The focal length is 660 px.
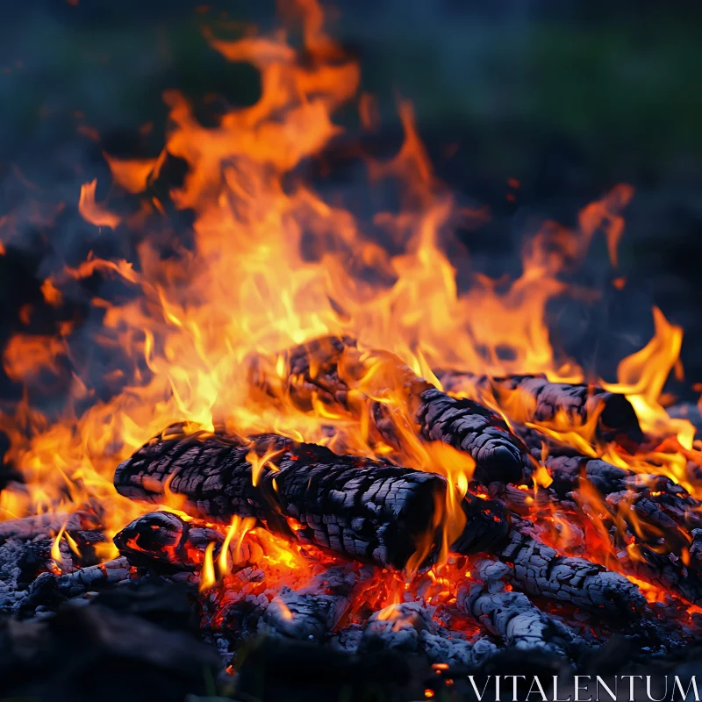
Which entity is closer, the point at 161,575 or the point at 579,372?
the point at 161,575

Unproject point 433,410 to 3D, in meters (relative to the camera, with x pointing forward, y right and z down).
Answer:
(3.14, 0.39, 0.28)

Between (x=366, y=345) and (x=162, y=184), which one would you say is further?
(x=162, y=184)

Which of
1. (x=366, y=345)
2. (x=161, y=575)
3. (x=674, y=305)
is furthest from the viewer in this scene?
(x=674, y=305)

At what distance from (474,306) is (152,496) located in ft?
8.73

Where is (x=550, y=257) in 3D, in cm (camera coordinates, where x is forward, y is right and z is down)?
(468, 141, -66)

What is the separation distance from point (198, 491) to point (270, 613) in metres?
0.80

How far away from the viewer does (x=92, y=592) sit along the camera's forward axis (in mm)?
2578

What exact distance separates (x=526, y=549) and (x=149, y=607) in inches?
56.1

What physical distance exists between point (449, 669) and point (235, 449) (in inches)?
59.1

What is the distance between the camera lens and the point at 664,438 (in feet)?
11.4

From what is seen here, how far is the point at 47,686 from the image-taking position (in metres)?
1.63

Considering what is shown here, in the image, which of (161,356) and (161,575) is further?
(161,356)

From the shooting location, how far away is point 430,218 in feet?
15.4

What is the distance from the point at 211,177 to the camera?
4.52 metres

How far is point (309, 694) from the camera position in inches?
69.2

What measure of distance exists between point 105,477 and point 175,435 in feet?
2.61

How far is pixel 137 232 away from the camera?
15.0ft

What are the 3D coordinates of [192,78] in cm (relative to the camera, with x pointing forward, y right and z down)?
(439, -105, -180)

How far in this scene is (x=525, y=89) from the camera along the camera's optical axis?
4426 millimetres

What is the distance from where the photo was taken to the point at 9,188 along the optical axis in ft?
14.5

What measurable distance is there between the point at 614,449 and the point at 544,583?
3.83 feet

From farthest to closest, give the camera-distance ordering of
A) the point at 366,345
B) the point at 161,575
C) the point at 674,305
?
the point at 674,305 > the point at 366,345 > the point at 161,575
